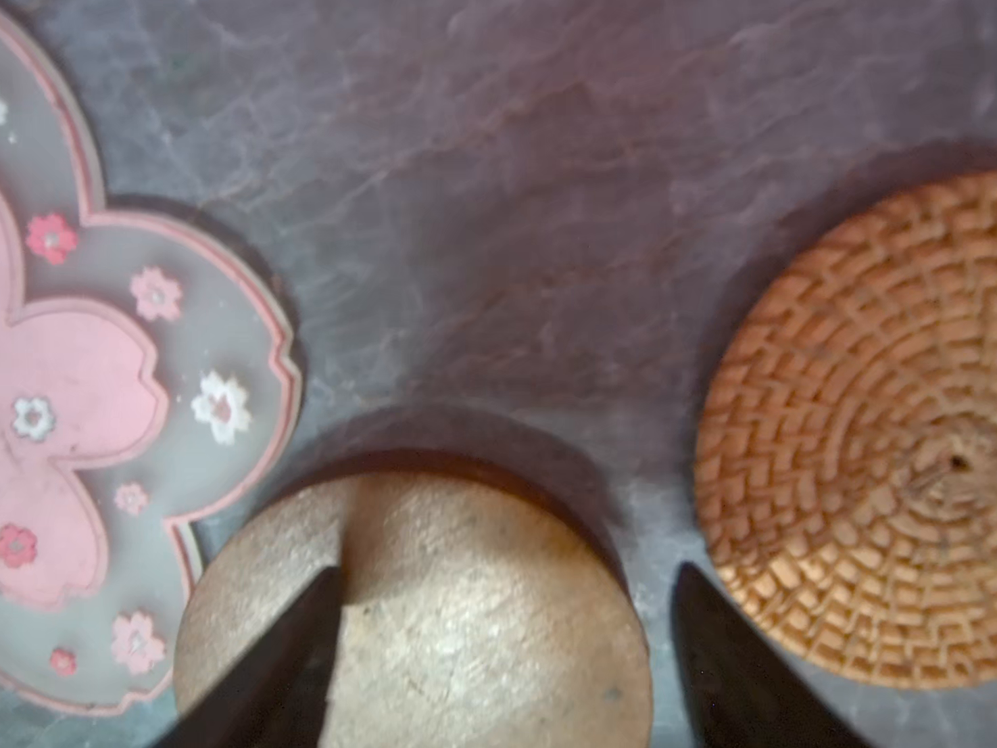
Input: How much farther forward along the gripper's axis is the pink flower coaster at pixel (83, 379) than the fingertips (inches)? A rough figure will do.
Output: ~1 in
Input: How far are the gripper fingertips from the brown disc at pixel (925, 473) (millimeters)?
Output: ~94 mm
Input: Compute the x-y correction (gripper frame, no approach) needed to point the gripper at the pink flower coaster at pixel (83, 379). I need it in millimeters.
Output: left: 94 mm, then up: 35 mm
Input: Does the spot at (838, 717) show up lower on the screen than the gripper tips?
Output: yes
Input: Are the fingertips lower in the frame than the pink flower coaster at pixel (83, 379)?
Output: yes
